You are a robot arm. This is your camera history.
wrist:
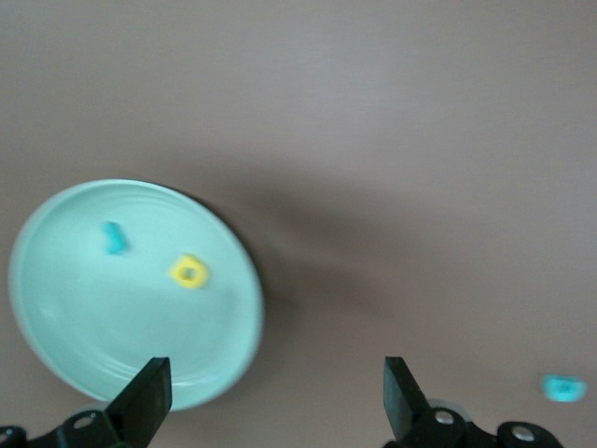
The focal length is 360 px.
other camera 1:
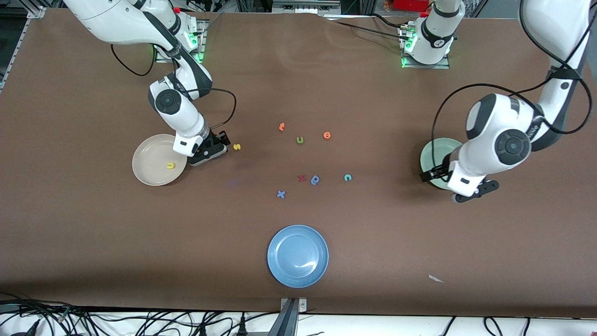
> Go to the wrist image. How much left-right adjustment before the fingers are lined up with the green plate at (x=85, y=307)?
Left 17.7 cm
